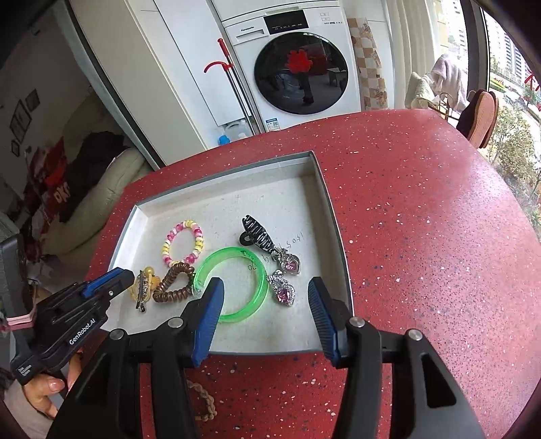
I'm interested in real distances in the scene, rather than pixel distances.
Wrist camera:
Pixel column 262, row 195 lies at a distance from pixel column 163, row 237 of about 15.4 cm.
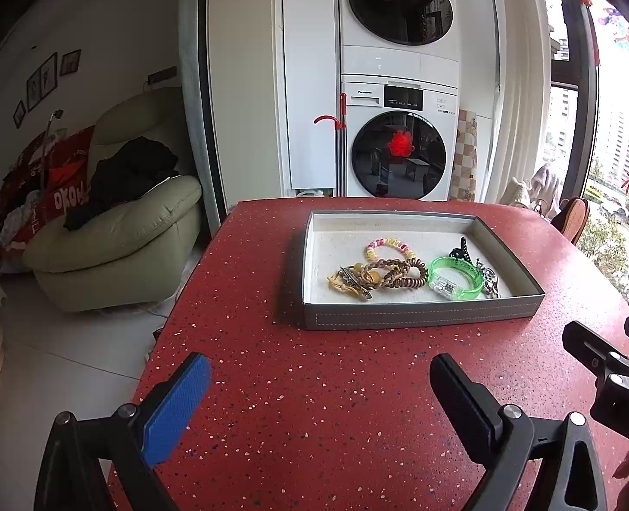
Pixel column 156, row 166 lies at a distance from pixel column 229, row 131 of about 40.9 cm.
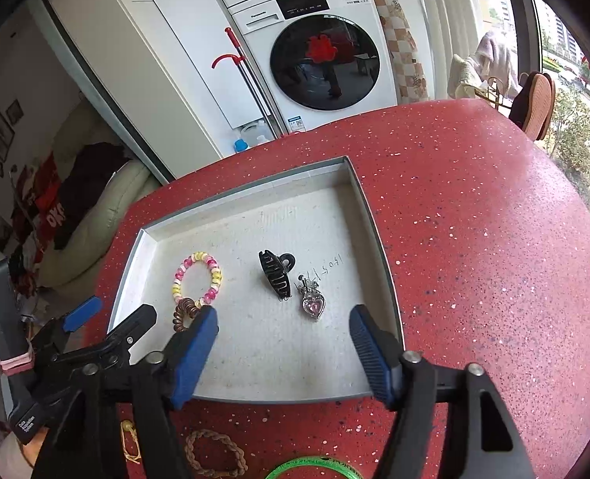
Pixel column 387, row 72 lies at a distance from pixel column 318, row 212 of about 108.4 cm.
